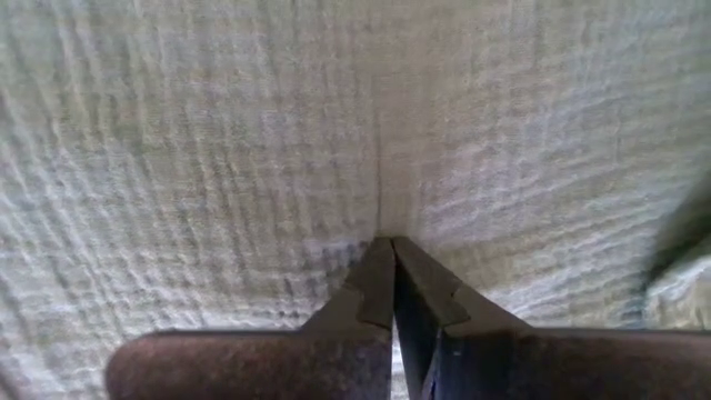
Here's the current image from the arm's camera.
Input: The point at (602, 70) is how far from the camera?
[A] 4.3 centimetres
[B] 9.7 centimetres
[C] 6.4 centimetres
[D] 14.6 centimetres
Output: B
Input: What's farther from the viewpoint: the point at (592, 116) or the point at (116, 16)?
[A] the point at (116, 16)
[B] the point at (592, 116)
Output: B
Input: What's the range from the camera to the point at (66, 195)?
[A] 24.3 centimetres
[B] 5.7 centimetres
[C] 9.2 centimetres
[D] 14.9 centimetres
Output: C
